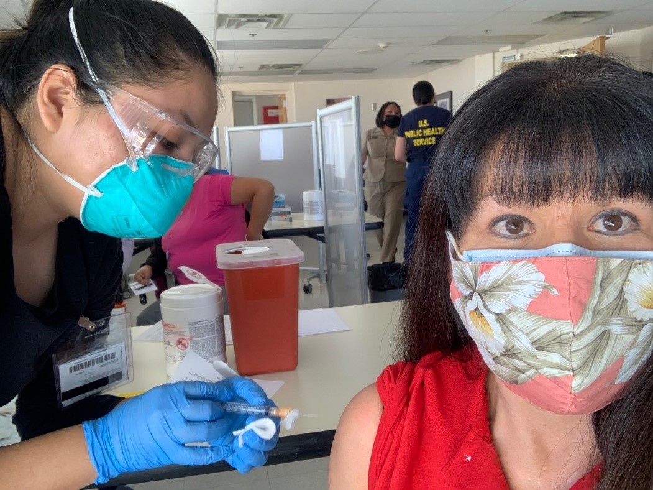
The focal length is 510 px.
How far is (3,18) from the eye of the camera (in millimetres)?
1021

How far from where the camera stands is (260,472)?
2088 millimetres

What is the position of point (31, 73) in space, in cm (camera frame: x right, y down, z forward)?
(-53, -31, 92)

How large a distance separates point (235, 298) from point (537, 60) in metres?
0.85

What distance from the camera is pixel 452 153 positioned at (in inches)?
33.9

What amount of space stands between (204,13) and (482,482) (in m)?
5.29

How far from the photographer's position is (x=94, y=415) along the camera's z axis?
46.3 inches

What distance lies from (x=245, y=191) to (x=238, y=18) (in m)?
3.47

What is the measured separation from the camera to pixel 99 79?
0.92 meters

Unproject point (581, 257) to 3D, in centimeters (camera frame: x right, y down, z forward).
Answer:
(36, 2, 73)

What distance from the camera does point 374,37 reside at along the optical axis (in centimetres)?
669

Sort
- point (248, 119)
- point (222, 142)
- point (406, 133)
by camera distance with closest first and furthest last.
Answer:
point (406, 133)
point (222, 142)
point (248, 119)

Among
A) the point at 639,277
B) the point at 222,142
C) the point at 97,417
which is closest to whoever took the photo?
the point at 639,277

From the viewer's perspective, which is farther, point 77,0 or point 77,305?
point 77,305

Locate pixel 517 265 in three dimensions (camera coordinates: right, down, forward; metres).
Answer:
(0.29, 0.03, 0.77)

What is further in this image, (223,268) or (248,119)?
(248,119)

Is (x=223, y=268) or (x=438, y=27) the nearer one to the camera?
(x=223, y=268)

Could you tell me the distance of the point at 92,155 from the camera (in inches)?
37.8

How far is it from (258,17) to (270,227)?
116 inches

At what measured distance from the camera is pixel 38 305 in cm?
114

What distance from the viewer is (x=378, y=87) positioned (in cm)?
1124

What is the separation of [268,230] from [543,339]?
2.85 meters

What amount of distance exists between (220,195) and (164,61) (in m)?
1.68
